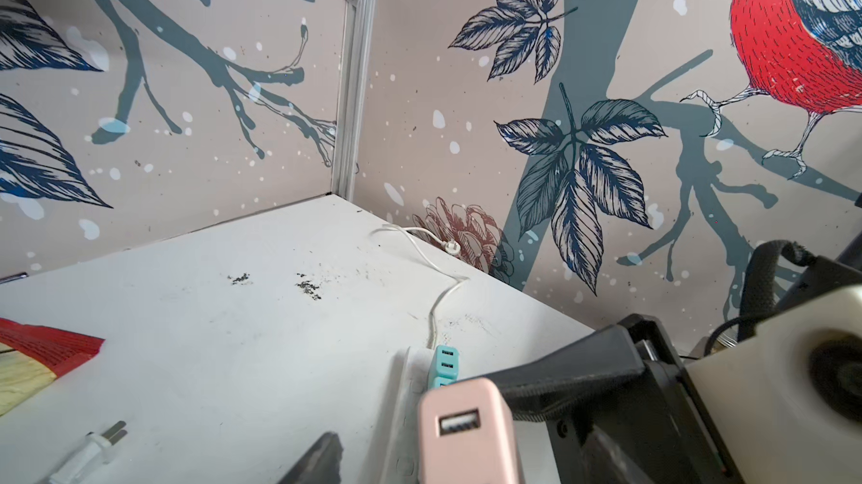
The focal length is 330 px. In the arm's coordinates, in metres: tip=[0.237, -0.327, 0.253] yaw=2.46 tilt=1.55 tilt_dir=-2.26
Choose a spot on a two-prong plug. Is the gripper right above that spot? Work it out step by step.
Two-prong plug: at (107, 441)
Spot straight below the gripper: (458, 448)
Offset right in the picture ≈ -0.225 m
Offset up in the picture ≈ 0.105 m
Picture right, in the arm's axes = (cos(yaw), sin(yaw)) = (cos(2.46), sin(2.46)) = (-0.777, 0.630)
Picture up, in the arm's axes = (-sin(yaw), cos(yaw)) = (-0.630, -0.777)
Move = offset right × picture right + offset up × picture up = -0.225 × (-0.777, 0.630) + 0.105 × (-0.630, -0.777) = (0.109, -0.223) m
Goal = tip + move = (0.237, -0.327) + (0.109, -0.223) = (0.346, -0.550) m
Distance to move = √(0.109² + (-0.223)²) = 0.248 m
Lined up (within 0.02 m)? 0.248 ≥ 0.02, so no
